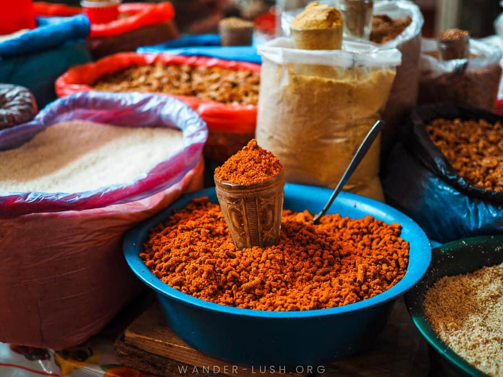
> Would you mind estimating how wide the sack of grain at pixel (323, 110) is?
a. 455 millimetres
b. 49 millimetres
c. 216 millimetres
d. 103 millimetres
c
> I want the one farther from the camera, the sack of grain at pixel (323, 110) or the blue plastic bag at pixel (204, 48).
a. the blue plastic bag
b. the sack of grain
a
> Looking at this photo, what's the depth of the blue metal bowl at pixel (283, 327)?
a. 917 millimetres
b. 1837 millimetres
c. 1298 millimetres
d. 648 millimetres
a
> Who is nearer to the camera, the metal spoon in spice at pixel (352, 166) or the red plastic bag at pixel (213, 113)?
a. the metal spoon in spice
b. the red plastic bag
a
